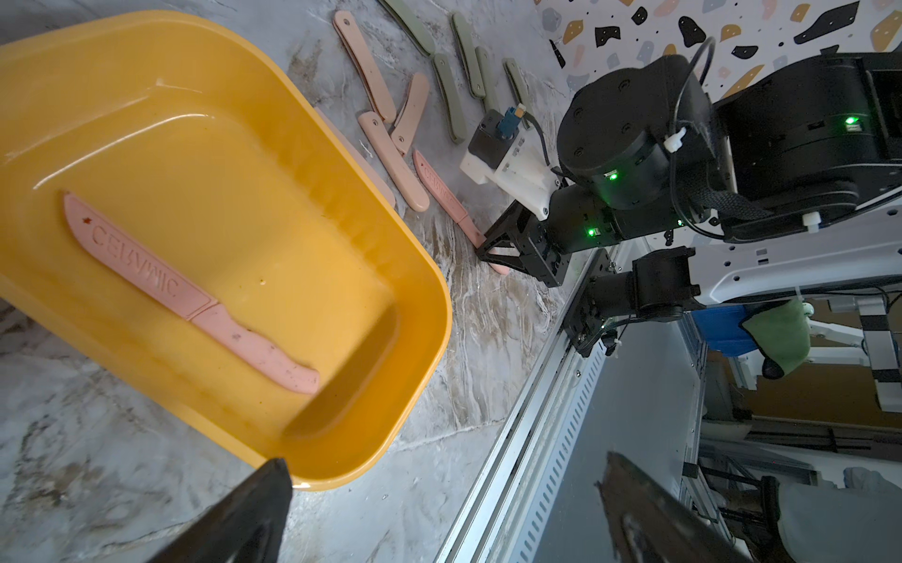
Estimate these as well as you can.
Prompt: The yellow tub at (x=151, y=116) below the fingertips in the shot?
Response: no

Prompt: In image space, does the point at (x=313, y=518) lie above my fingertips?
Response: no

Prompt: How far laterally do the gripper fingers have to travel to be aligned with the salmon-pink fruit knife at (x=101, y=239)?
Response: left: 18.9 cm

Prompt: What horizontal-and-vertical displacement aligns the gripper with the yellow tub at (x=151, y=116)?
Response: left: 17.9 cm, up: 9.1 cm

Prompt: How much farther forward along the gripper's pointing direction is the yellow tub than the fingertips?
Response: 15.5 cm

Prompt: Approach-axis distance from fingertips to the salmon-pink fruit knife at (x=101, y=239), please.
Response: 10.5 cm

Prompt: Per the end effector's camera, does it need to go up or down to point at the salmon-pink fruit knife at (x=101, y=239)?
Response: up

